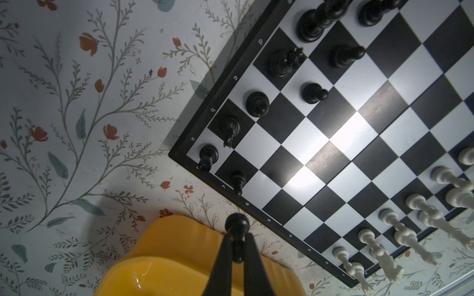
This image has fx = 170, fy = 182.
Along the camera axes (x right, y down, z forward), how far is the black pawn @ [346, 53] from the camera in each direction? Give signed values in centimetres.
Answer:
8.0, -6.5, 12.2
